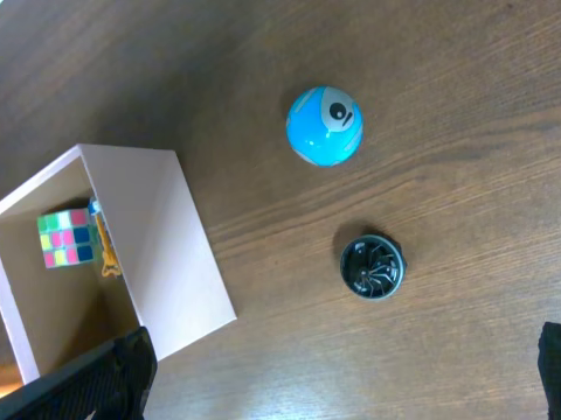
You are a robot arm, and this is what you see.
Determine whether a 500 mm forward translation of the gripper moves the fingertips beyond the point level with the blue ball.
yes

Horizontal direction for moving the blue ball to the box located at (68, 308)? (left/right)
left

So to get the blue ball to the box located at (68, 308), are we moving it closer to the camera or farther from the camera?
farther

